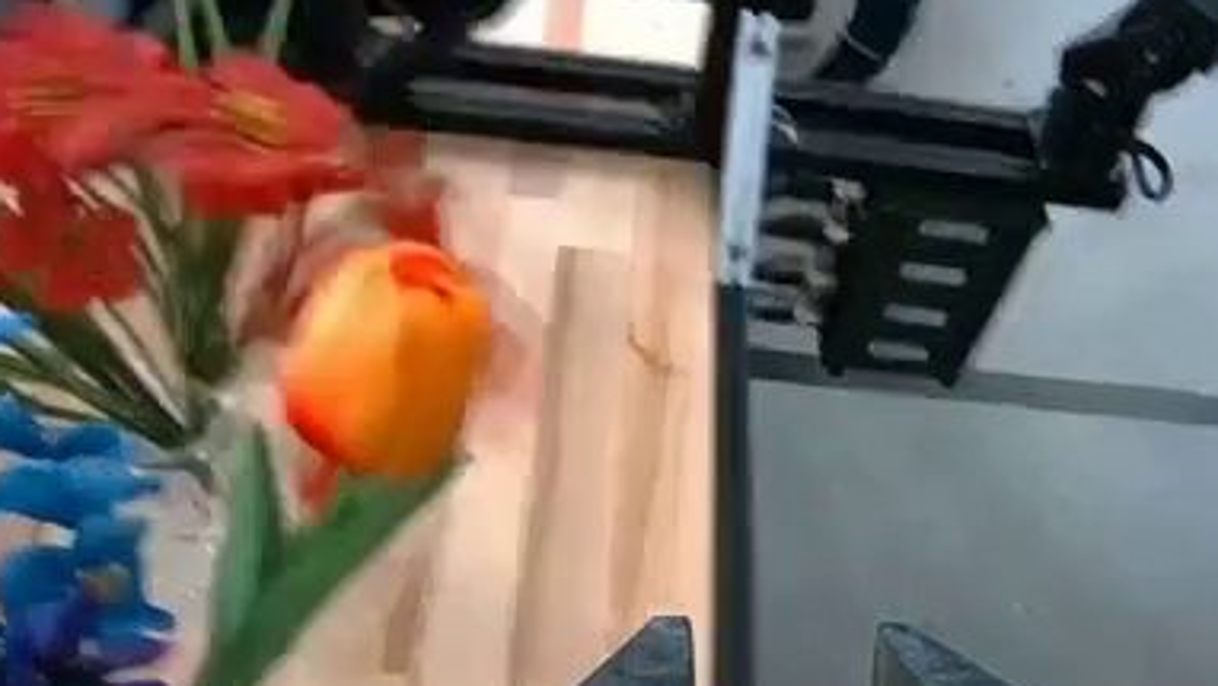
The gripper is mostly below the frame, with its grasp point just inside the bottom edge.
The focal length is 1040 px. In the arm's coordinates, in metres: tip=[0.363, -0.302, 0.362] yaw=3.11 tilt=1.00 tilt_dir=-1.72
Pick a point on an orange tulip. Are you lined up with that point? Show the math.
Orange tulip: pixel (387, 355)
Spot straight below the gripper: below the image
Offset right in the image: about -0.058 m
Offset up in the image: about 0.076 m
Image right, in the arm's axes = (cos(yaw), sin(yaw)) = (cos(3.11), sin(3.11)) = (-1.000, 0.032)
Image up, in the arm's axes = (-sin(yaw), cos(yaw)) = (-0.032, -1.000)
Move = offset right * image right + offset up * image up = -0.058 * (-1.000, 0.032) + 0.076 * (-0.032, -1.000) = (0.056, -0.078) m
Target = tip + move = (0.363, -0.302) + (0.056, -0.078) = (0.419, -0.380) m
Distance to move = sqrt(0.056^2 + (-0.078)^2) = 0.096 m
Lined up (within 0.02 m)? 0.096 >= 0.02, so no
